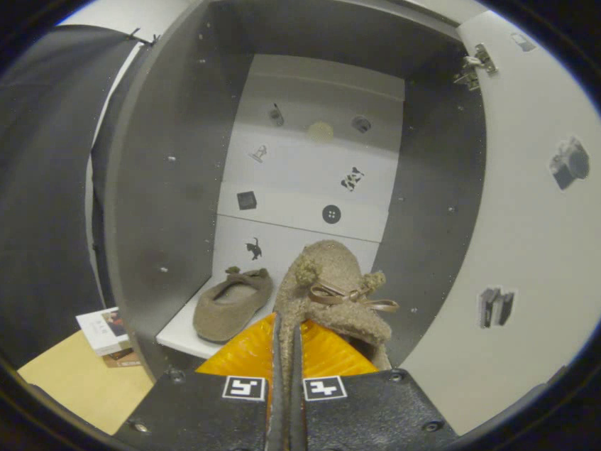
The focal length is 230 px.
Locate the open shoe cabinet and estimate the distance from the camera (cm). (x=163, y=179), 23.1 cm
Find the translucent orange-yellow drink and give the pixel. No translucent orange-yellow drink in this image.
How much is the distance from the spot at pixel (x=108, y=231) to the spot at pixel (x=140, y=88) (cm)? 16.4
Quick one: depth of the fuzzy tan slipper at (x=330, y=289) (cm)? 15.1
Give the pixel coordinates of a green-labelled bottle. No green-labelled bottle visible.
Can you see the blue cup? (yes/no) No.
